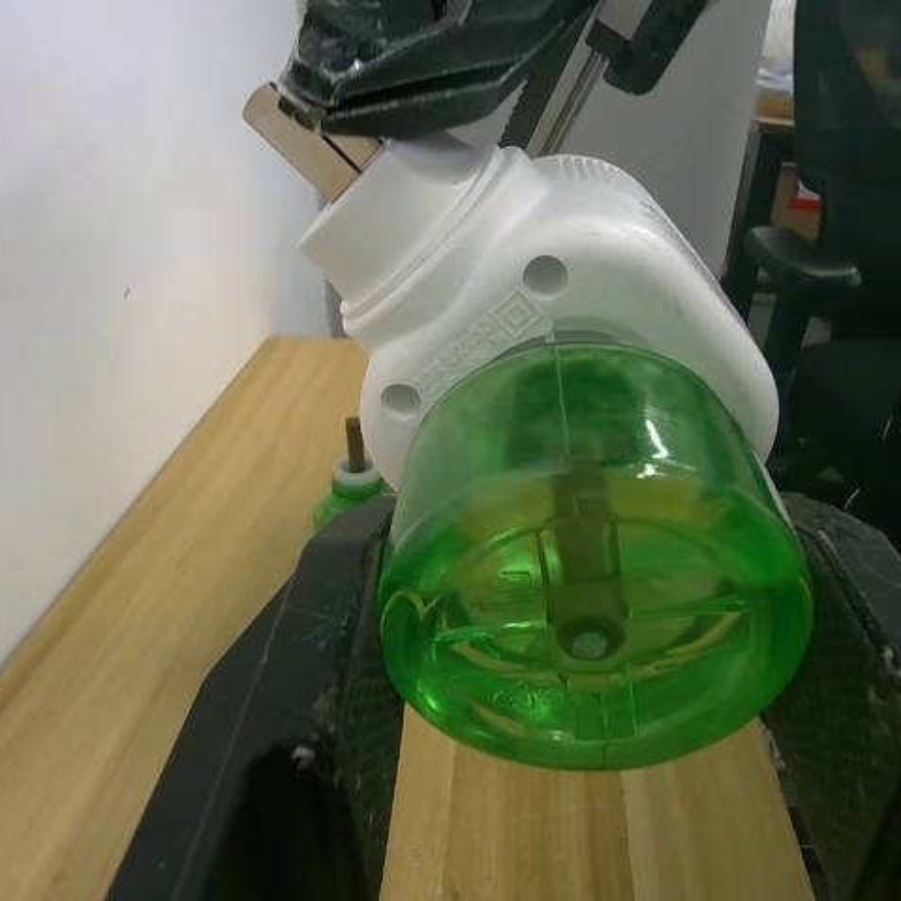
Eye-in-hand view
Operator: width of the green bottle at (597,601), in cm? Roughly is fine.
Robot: Around 4 centimetres.
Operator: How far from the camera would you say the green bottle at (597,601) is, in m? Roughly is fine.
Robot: Around 0.07 metres.
